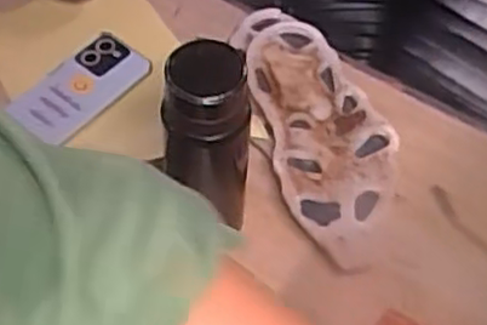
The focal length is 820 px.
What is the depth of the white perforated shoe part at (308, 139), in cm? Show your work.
Endpoints: (273, 7), (362, 267)
Physical size ≈ 28.0 cm
Size in the image = √((362 - 273)² + (267 - 7)²) = 275 px
Depth = focal length · physical size / size in the image = 820 · 28.0 / 275 = 83.5 cm
